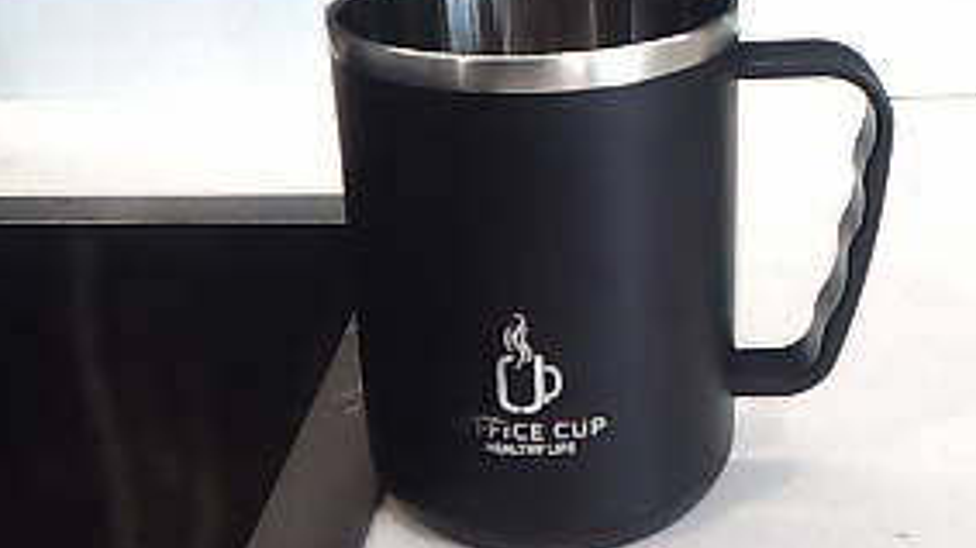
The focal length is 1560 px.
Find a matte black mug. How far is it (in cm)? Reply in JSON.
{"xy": [529, 108], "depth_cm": 28.6}
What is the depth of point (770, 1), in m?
0.591
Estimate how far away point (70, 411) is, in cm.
52.3
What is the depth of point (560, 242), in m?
0.297
